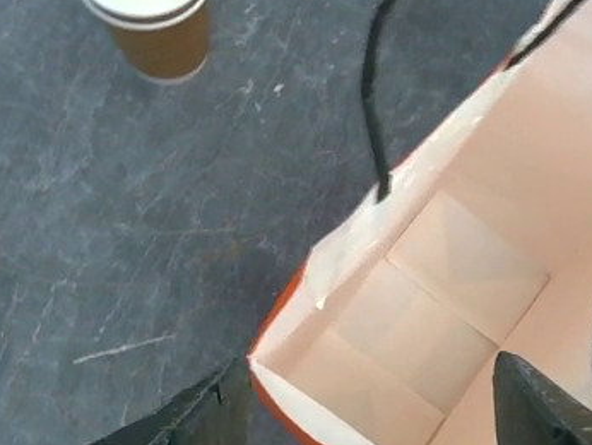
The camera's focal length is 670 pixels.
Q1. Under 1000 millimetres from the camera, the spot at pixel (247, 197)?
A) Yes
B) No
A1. A) Yes

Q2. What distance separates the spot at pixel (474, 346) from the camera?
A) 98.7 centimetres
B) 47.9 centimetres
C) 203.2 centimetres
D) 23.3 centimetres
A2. B) 47.9 centimetres

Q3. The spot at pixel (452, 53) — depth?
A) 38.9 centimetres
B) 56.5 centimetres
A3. B) 56.5 centimetres

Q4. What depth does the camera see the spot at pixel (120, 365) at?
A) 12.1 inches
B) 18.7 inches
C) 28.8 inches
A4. B) 18.7 inches

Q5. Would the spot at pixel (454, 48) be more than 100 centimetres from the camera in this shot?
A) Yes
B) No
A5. B) No

